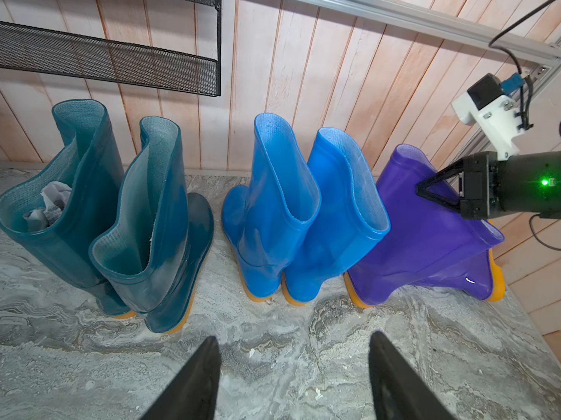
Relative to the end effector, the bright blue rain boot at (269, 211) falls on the left.
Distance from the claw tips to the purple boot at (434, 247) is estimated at thirty centimetres.
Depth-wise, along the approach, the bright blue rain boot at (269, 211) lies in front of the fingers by nineteen centimetres.
